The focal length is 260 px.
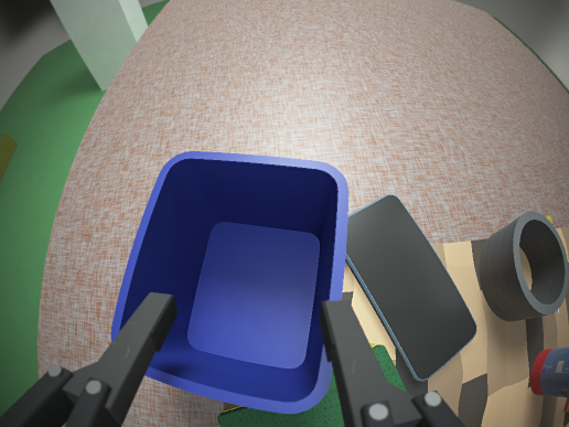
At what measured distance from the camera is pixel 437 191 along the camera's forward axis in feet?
0.727

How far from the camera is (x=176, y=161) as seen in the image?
0.429 ft

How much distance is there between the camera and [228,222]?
209 mm

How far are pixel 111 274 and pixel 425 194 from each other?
302 mm

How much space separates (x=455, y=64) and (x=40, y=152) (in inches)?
101.84

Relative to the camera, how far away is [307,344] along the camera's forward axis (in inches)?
6.58

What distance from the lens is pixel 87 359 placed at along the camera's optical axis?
0.520ft

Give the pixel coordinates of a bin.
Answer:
(242, 275)

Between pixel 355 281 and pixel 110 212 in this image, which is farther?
pixel 110 212

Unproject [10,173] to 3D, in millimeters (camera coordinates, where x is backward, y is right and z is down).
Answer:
(-1357, -2488, -368)

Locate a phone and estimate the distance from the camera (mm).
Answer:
(407, 286), 177 mm

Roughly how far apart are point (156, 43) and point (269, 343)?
52.7 cm

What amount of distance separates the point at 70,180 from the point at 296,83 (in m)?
0.313

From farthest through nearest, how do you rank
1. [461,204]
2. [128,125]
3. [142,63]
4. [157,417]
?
[142,63] → [128,125] → [461,204] → [157,417]

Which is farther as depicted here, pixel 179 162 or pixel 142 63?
pixel 142 63

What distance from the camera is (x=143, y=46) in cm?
37.8

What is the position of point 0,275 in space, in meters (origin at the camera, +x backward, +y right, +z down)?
(-0.965, -1.993, 0.439)

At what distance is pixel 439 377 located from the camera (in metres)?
0.150

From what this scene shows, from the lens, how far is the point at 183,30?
1.287 feet
